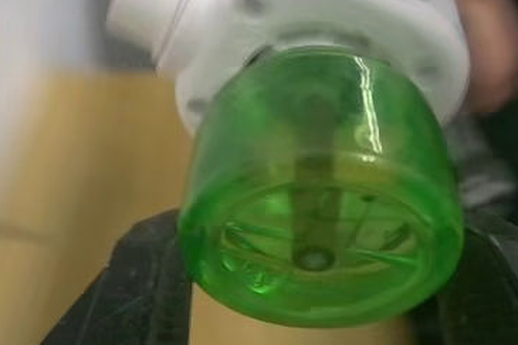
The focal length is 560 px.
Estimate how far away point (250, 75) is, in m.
0.089
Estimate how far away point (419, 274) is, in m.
0.079
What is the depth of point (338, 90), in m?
0.081
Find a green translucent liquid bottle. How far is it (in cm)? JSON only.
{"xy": [320, 219], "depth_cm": 7.6}
